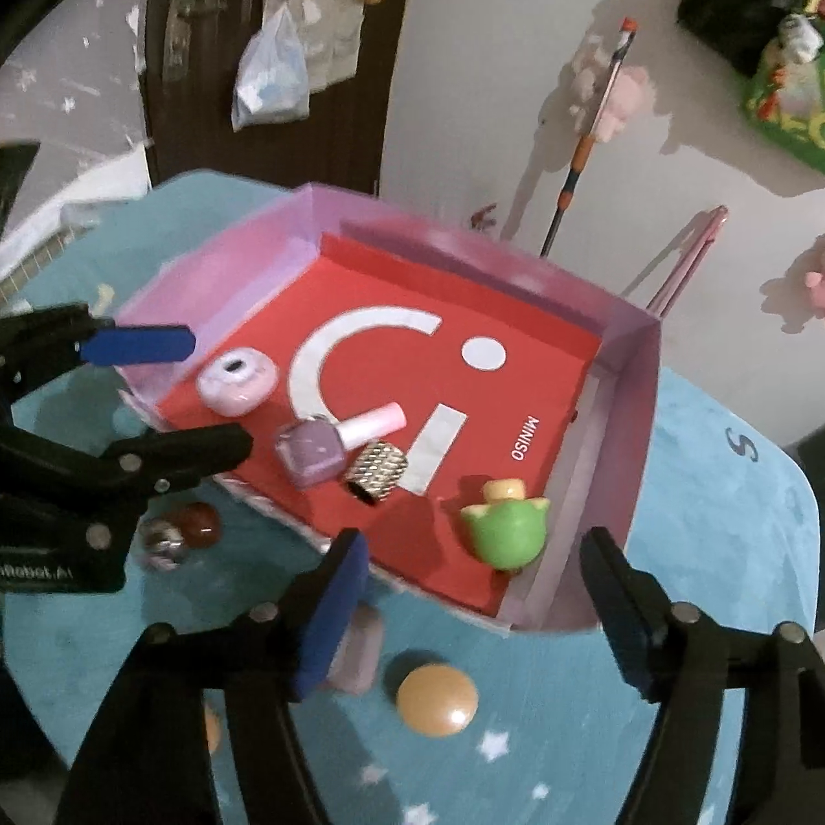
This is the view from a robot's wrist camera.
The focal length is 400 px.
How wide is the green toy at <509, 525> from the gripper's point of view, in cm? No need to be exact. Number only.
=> 4
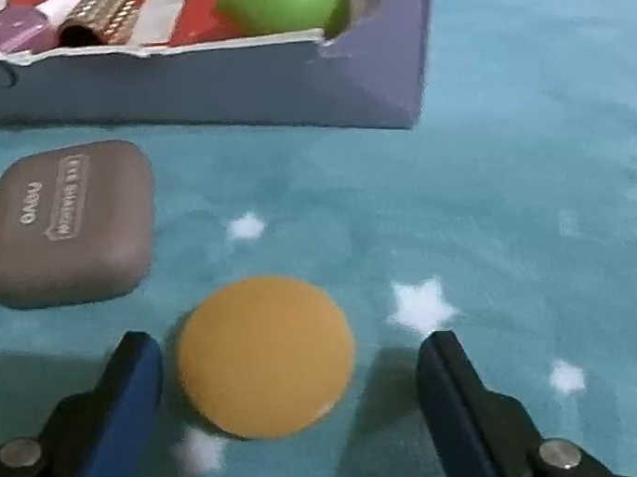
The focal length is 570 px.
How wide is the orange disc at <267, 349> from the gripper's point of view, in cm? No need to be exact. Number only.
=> 4
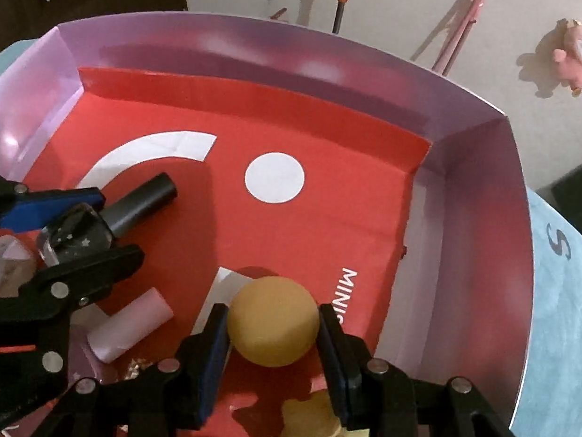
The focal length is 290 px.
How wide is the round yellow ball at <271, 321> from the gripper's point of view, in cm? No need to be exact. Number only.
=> 4
